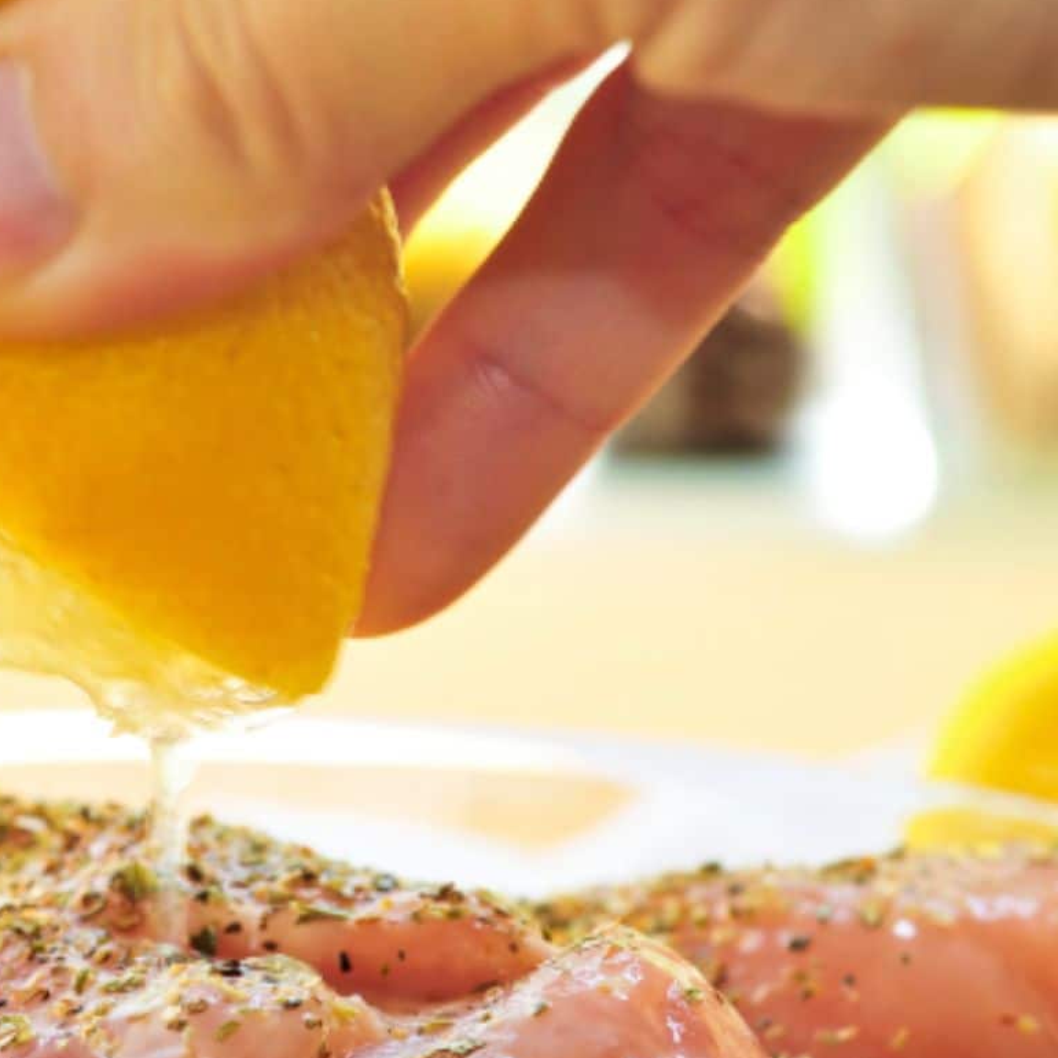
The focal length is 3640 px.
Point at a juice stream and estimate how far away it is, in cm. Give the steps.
Pixel: (169, 834)
Edges: (169, 735), (169, 941)
Size in pixels = 941 − 735 = 206 px
Real size ≈ 1.5 cm
Depth = focal length × real size / size in pixels = 3640 × 1.5 / 206 = 26.5 cm
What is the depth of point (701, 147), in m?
0.299
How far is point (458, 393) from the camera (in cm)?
30.7
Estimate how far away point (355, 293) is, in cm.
24.4
